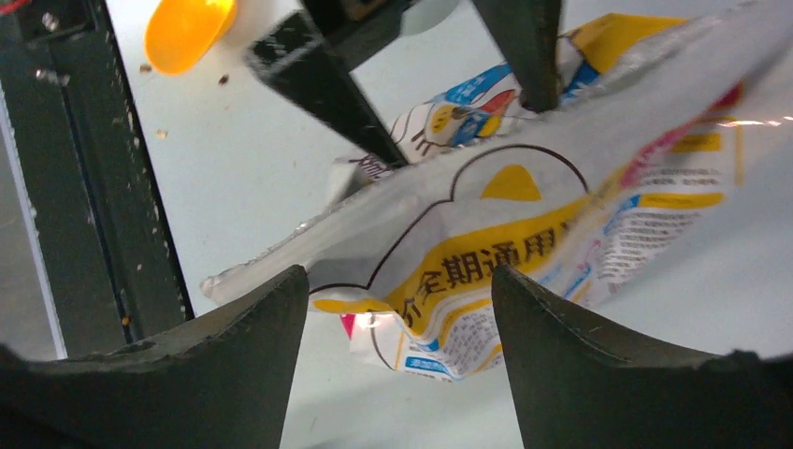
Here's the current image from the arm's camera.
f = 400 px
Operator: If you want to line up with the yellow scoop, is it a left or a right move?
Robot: Hmm, left.
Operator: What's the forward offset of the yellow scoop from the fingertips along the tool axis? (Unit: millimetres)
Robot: I'd say 317 millimetres.
